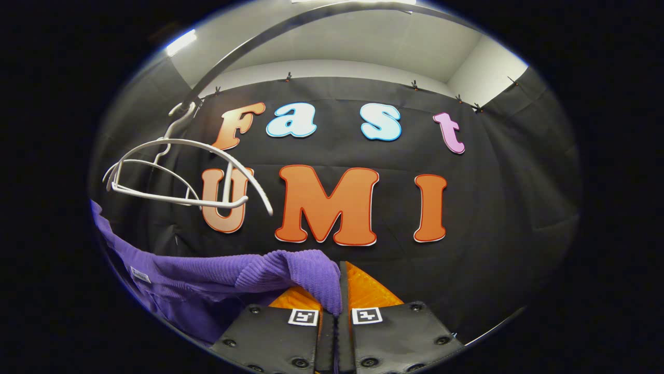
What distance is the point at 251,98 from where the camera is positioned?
2.644 feet

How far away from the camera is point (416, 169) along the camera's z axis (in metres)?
0.62

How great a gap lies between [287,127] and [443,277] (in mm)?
1031

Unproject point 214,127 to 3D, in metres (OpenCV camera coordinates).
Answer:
(-0.728, -0.445, 0.751)

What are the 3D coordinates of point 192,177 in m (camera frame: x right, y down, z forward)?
(-0.787, -0.086, 0.672)

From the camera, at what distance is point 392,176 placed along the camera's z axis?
617 millimetres

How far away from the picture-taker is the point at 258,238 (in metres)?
0.59

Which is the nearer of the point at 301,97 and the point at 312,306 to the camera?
the point at 312,306

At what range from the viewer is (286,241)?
1.873 ft

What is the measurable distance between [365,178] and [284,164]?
33.0 cm

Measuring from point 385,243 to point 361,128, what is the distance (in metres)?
0.56

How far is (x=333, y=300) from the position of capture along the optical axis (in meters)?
0.08

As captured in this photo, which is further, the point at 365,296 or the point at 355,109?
the point at 355,109

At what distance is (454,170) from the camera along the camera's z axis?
24.29 inches

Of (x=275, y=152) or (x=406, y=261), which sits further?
(x=275, y=152)

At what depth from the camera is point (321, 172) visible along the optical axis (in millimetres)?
632

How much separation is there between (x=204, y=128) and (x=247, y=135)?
0.45 metres
